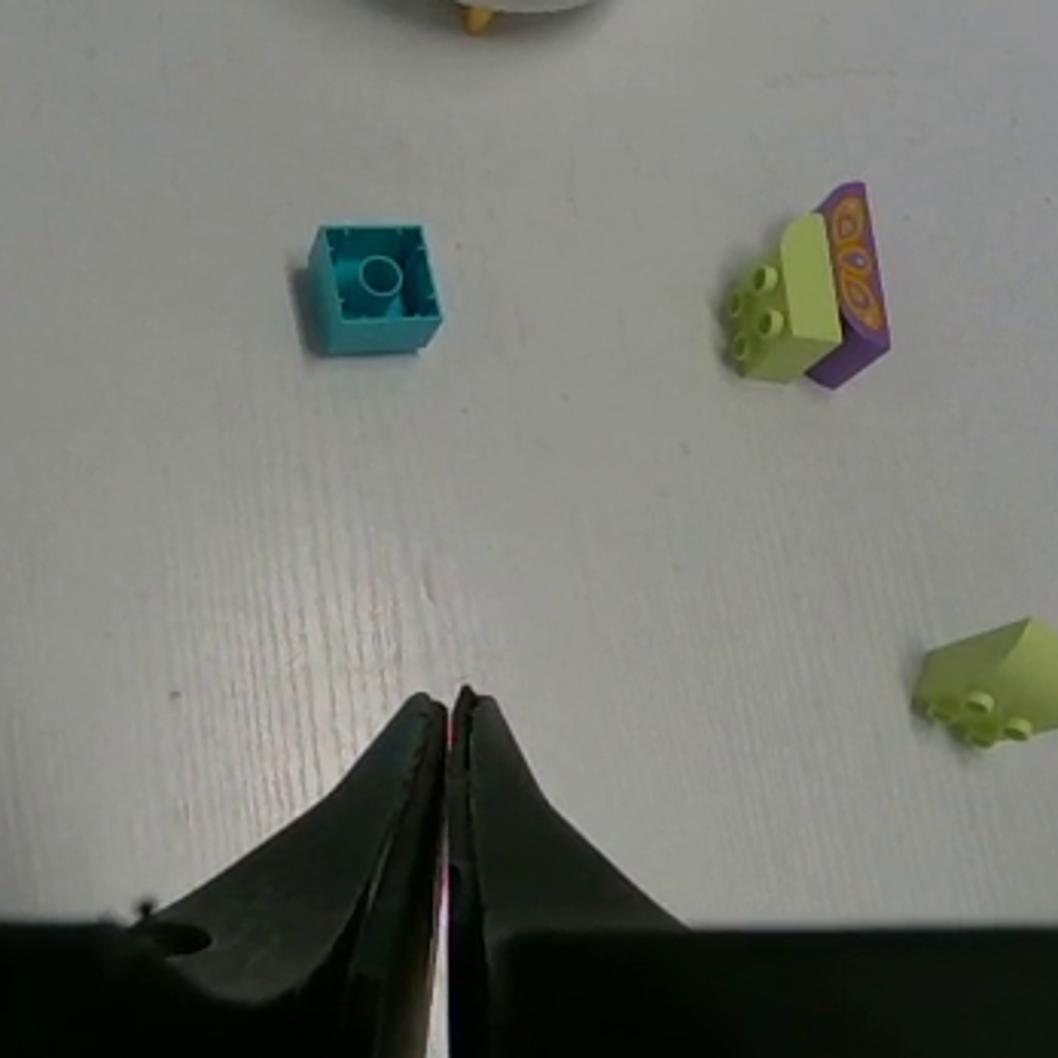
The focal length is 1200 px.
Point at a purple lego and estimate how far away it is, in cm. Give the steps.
Location: (849, 221)
Edges: (847, 380), (859, 185)
Span in the image = √((859 - 847)² + (380 - 185)²) = 195 px
Actual span ≈ 6.6 cm
Distance = focal length · actual span / span in the image = 1200 · 6.6 / 195 = 40.6 cm
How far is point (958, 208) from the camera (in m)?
0.466
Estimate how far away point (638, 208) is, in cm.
41.3
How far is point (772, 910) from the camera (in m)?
0.358
